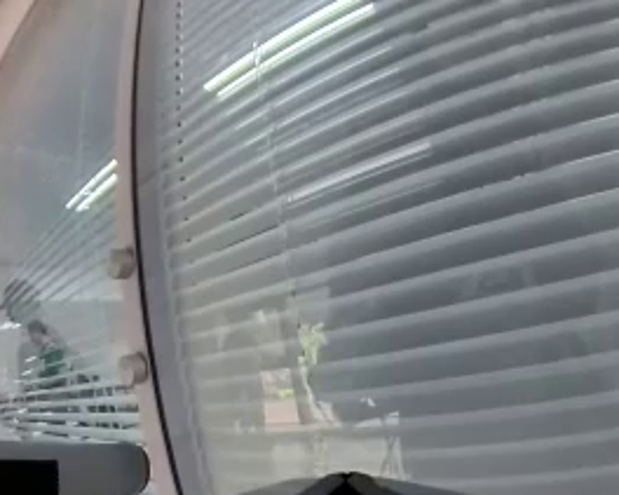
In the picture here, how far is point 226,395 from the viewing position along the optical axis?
0.28 metres

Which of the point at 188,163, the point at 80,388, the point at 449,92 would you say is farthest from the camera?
the point at 80,388

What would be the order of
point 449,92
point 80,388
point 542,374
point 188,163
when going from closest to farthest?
1. point 542,374
2. point 449,92
3. point 188,163
4. point 80,388

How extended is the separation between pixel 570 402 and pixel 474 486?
0.08 meters

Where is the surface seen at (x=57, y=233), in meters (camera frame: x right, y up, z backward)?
(-0.397, 0.031, -0.511)

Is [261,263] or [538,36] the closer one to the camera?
[538,36]

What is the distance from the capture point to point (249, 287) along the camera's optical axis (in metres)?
0.28

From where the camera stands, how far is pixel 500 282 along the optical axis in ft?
0.61

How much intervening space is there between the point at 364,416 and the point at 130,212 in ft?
0.99

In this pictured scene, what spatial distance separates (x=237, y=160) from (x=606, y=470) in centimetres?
35.1

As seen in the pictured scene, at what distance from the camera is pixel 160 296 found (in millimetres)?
335

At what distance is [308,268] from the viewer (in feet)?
0.85

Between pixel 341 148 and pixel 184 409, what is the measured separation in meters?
0.27

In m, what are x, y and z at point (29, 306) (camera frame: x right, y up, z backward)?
(-0.513, -0.091, -0.563)

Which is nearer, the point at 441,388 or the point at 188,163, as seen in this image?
the point at 441,388

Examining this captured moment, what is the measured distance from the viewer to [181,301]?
32.5 centimetres

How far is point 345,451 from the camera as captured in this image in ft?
0.73

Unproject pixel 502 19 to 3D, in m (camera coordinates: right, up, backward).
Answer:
(0.125, 0.159, -0.202)

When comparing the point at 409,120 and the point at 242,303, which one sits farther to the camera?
the point at 242,303

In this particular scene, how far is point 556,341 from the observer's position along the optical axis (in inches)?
6.48

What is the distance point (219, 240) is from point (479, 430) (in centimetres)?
25.1

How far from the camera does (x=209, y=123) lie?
1.113 ft

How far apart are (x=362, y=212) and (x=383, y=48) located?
0.13 meters
